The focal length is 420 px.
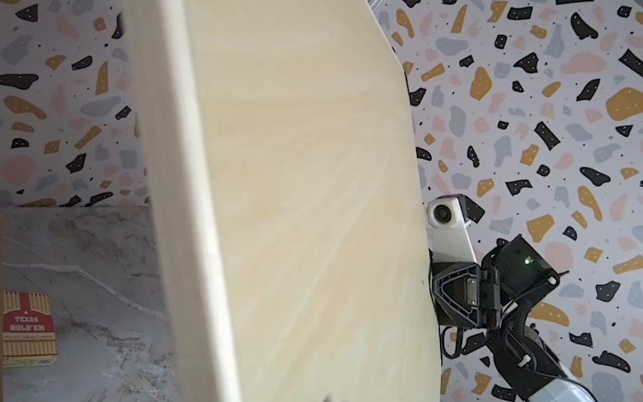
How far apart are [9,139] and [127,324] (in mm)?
304

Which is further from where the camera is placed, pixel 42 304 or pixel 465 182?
pixel 465 182

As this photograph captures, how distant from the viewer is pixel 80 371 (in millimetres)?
532

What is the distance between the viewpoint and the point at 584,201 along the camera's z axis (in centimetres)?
78.9

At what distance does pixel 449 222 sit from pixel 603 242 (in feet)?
1.455

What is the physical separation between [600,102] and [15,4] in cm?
89.8

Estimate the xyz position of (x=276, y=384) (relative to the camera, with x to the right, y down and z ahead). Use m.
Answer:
(-0.008, 0.029, 0.071)

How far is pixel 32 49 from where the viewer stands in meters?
0.488

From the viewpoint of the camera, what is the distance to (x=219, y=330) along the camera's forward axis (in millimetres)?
58

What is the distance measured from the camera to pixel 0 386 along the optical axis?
14.74 inches

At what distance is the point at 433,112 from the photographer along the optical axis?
86.6 cm

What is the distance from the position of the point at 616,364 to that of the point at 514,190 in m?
0.322

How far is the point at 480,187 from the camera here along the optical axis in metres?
0.845

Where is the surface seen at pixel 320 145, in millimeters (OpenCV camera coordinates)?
(-1, -13, 108)

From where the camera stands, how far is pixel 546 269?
1.693 feet

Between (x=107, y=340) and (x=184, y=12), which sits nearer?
(x=184, y=12)

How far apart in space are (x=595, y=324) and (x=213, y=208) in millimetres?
902

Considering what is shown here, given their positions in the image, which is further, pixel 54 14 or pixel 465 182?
pixel 465 182

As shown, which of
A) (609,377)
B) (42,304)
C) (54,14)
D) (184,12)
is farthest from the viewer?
(609,377)

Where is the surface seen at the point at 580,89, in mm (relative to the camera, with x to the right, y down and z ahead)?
(461, -189, 788)

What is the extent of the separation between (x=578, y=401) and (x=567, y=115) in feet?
1.594

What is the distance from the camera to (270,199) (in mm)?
73

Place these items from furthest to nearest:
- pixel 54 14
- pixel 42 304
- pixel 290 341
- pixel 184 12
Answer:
pixel 42 304 → pixel 54 14 → pixel 290 341 → pixel 184 12
